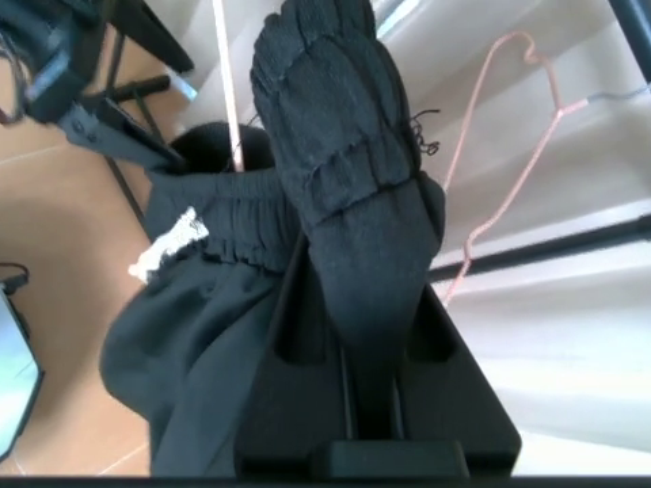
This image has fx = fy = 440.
Pixel x=122, y=456 is less than 200cm from camera, true?
Answer: yes
which one closer to camera, pixel x=18, y=296 or pixel x=587, y=170?
Answer: pixel x=587, y=170
Kindly provide the distance between pixel x=558, y=50 and pixel x=410, y=35. In centimeters, please.
Answer: 23.1cm
